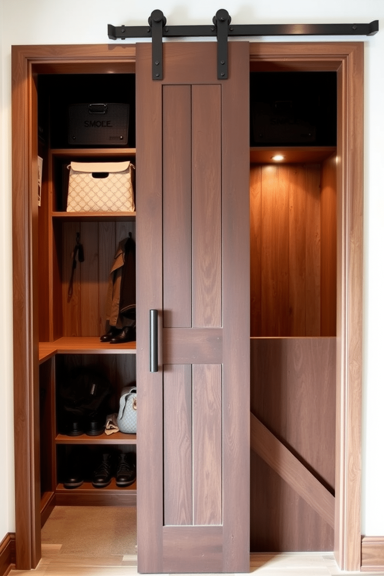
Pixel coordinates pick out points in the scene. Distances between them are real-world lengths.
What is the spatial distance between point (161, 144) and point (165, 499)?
1.50 metres

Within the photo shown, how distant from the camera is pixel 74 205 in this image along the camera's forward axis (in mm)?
2739

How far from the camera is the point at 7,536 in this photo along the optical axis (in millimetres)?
2149

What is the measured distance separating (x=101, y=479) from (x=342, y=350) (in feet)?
5.21

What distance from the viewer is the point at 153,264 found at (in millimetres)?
2089

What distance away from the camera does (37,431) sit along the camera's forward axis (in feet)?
7.31

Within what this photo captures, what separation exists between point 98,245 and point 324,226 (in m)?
1.47

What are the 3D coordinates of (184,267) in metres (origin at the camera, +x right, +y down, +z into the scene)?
(-0.03, -0.09, 2.09)

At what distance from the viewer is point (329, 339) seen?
2281 millimetres

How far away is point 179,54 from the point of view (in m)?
2.07

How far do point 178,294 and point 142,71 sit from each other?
94 centimetres

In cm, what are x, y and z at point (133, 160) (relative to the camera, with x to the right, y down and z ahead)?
(-35, -77, 299)

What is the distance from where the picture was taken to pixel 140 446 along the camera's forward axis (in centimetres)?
211

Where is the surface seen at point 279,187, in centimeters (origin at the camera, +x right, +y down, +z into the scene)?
(60, -69, 342)

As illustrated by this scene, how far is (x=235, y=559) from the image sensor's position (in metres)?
2.11

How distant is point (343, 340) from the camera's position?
2.16 meters

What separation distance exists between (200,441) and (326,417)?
2.01ft

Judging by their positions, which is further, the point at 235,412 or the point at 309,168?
the point at 309,168

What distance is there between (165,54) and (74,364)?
6.20 feet

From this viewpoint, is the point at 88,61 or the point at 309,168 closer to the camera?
the point at 88,61
